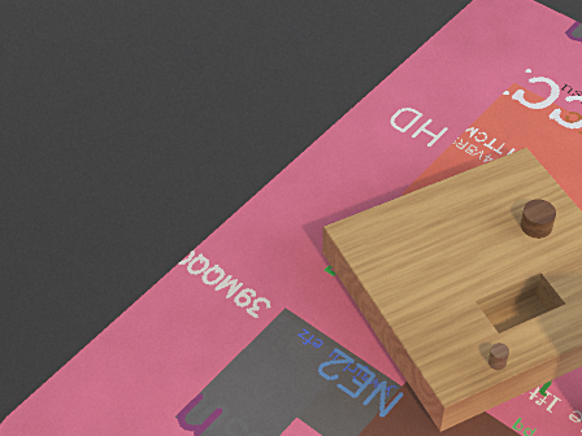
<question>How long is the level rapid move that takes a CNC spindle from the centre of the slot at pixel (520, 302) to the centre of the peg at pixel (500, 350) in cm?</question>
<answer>3.8</answer>
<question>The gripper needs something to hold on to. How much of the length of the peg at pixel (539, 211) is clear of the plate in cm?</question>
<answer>1.2</answer>
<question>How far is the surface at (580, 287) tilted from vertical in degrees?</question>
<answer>90</answer>
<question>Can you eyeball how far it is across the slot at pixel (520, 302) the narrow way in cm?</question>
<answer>2.1</answer>
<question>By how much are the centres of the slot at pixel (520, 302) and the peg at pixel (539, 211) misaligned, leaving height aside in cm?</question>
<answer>5.1</answer>
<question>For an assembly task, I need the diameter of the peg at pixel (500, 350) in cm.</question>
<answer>0.9</answer>
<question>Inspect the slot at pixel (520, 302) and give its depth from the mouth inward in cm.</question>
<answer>1.9</answer>
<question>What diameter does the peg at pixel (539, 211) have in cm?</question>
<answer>1.7</answer>
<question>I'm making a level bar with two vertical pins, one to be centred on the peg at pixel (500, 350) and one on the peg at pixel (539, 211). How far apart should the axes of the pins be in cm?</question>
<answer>8.8</answer>
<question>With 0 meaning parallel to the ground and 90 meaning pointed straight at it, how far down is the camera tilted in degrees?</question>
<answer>50</answer>
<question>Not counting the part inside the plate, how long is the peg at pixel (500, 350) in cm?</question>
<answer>1.0</answer>
